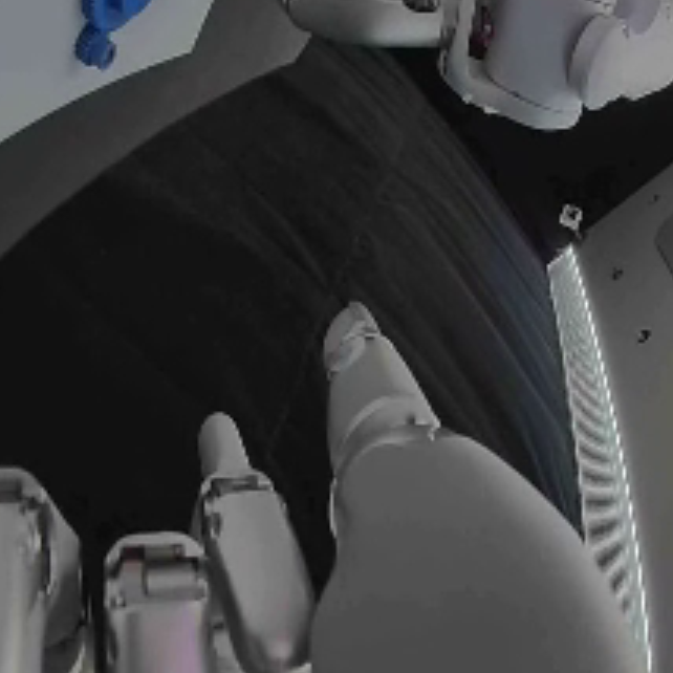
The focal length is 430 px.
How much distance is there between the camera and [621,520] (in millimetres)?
1437

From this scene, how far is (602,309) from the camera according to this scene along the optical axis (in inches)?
92.32

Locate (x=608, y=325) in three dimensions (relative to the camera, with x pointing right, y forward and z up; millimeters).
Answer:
(1569, 2224, 138)

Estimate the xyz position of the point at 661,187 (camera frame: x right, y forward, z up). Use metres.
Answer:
(2.185, 2.467, 0.978)

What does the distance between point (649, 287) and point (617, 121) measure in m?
1.077

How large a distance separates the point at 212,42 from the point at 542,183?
2937mm

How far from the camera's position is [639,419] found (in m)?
1.669

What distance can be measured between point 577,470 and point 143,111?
1.979 m

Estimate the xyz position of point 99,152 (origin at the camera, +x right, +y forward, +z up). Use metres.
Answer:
(-0.206, 0.347, 0.143)

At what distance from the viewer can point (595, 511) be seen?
1.550m

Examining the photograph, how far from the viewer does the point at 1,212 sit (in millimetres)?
250

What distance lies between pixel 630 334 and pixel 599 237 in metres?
0.955

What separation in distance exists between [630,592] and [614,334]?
128.1cm

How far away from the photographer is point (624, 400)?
181.5 cm

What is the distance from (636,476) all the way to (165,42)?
1.952 metres

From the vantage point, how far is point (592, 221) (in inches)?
111.98

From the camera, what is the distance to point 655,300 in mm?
1998

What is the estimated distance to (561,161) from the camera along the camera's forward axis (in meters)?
2.744
